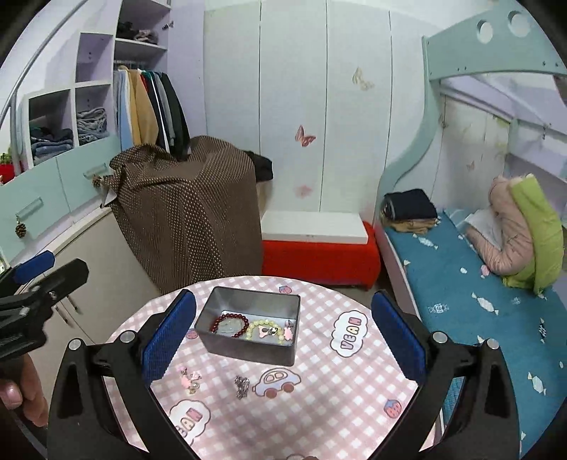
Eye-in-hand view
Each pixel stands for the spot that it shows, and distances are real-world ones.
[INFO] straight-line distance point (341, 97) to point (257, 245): 0.98 metres
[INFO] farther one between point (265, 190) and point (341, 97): Point (265, 190)
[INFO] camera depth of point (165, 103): 0.95 metres
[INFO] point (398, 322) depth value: 0.08 metres
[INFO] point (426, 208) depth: 1.06 metres
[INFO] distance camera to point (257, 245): 1.14 metres
